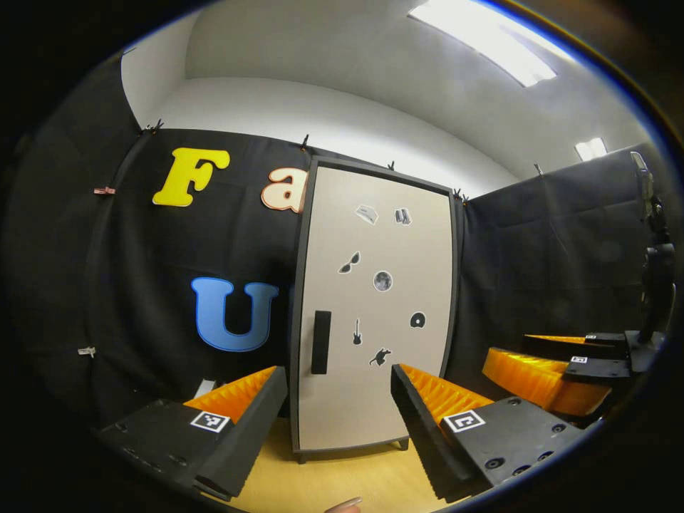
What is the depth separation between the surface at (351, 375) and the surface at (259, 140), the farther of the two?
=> ~454 mm
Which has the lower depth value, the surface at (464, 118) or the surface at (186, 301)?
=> the surface at (186, 301)
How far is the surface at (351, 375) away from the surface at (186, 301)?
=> ~636 mm
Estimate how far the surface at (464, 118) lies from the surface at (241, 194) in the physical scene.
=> ~2179 mm
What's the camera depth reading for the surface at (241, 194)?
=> ~816 mm
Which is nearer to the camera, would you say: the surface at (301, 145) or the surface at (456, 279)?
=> the surface at (456, 279)
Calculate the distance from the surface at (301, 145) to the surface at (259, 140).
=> ~207 mm
